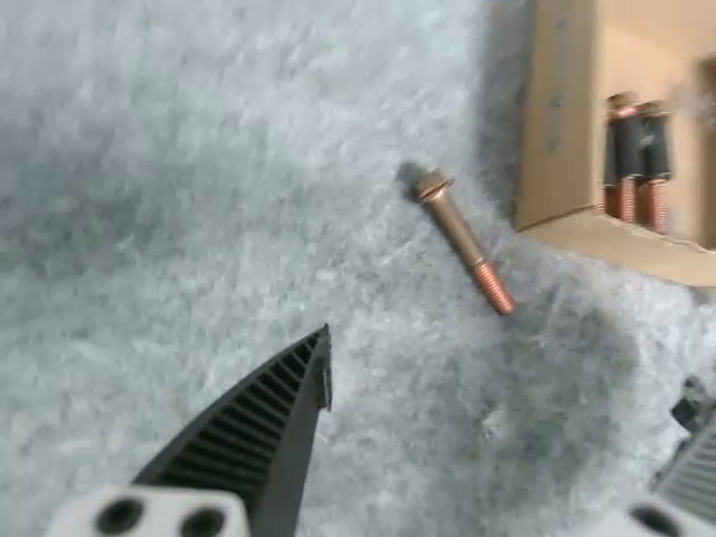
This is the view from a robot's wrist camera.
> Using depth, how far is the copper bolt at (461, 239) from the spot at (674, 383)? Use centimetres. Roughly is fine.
approx 14 cm
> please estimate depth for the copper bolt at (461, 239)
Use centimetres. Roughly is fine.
Looks like 23 cm.
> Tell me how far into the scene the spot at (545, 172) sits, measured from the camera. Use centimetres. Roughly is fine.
Looks like 24 cm.
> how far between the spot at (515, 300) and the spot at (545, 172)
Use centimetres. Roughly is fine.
About 6 cm.
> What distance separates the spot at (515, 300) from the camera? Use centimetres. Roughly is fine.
The camera is 24 cm from the spot at (515, 300).
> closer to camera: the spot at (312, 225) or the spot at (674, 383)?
Should be the spot at (312, 225).
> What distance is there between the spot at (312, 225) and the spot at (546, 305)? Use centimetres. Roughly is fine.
approx 12 cm
